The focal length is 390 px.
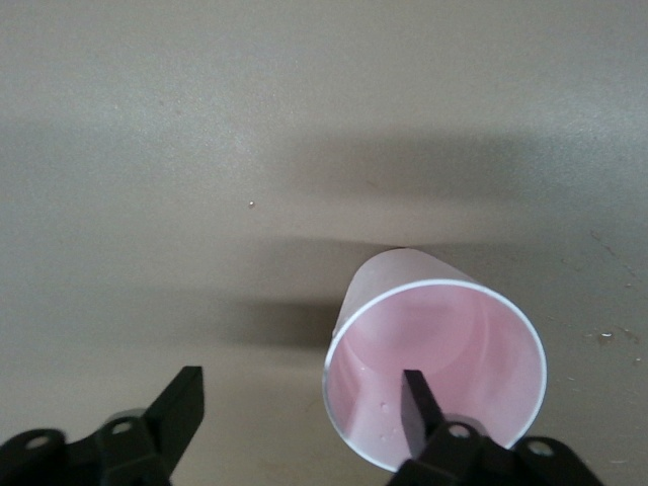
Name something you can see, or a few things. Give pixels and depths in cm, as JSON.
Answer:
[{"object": "cup", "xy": [436, 334], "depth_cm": 21.6}]

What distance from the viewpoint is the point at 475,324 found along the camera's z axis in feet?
0.653

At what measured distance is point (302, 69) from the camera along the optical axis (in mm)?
187

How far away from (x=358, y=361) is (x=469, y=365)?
0.055 m

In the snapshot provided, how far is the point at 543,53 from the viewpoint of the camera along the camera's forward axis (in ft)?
0.599

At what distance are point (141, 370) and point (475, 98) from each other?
23.5 cm

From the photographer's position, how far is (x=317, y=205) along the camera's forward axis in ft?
0.665

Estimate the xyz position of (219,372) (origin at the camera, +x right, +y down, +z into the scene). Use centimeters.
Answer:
(-6.3, 7.3, 22.8)

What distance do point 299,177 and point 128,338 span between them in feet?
0.445

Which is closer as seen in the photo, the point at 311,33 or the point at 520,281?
the point at 311,33

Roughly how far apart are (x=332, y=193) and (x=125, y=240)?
11.4 cm

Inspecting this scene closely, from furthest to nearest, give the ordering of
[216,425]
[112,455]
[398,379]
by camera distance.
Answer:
[216,425] > [398,379] > [112,455]

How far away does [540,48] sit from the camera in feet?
0.597

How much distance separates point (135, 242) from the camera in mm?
210

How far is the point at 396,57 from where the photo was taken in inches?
7.26

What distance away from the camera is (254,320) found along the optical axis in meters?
0.220

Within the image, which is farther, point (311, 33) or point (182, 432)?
point (311, 33)

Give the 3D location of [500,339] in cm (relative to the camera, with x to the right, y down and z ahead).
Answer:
(7.5, 4.0, 17.0)
